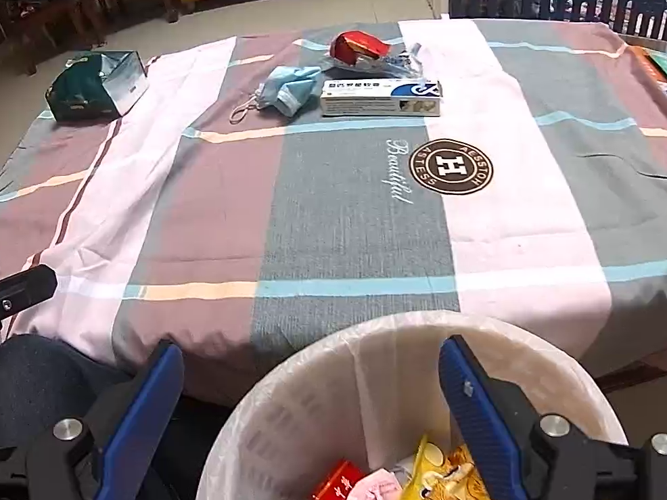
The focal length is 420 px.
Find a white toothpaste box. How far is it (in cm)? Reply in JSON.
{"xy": [381, 98], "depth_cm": 44.1}
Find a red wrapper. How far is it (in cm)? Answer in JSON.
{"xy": [354, 47], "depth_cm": 45.8}
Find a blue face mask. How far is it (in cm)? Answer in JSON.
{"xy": [287, 95], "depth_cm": 44.9}
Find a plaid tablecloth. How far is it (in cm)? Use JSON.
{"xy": [354, 230], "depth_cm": 35.0}
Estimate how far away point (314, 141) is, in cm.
43.6
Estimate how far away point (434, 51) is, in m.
0.538
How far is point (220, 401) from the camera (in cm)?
33.7
